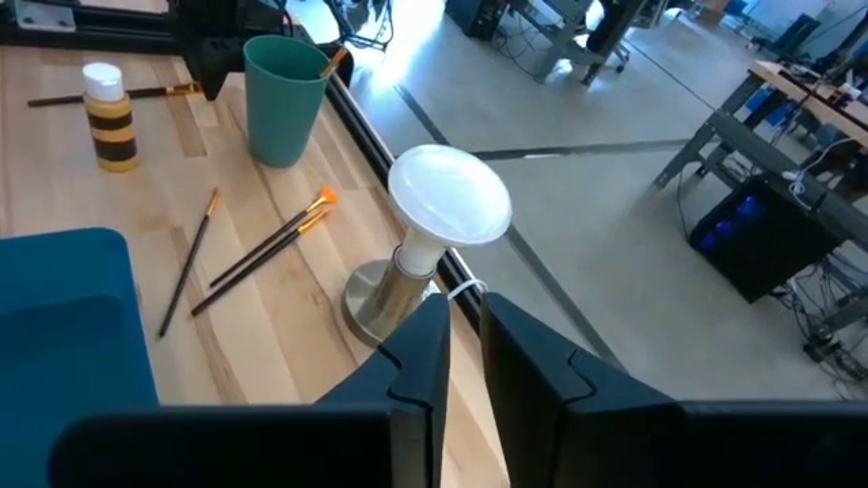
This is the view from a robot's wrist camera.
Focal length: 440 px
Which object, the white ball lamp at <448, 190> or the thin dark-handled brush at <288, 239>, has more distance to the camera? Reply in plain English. Looking at the white ball lamp at <448, 190> and the thin dark-handled brush at <288, 239>, the one further back is the thin dark-handled brush.
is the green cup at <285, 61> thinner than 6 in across yep
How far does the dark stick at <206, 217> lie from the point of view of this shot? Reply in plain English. The depth of the dark stick at <206, 217> is 42.6 cm.
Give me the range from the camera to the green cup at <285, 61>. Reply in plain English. In camera coordinates, the green cup at <285, 61> has a depth of 47.4 cm.
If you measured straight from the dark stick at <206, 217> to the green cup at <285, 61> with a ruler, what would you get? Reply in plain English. The straight-line distance between the dark stick at <206, 217> and the green cup at <285, 61> is 18.7 cm.
